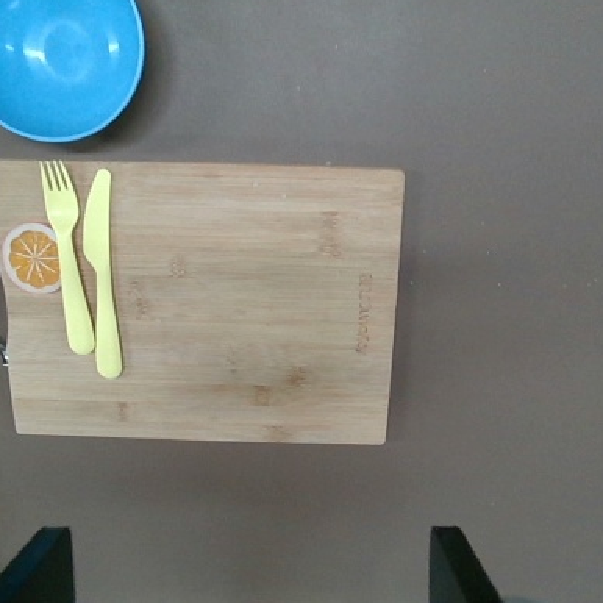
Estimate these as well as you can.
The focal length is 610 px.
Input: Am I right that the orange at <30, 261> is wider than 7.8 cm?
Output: no
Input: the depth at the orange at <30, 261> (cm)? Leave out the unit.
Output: 48.8
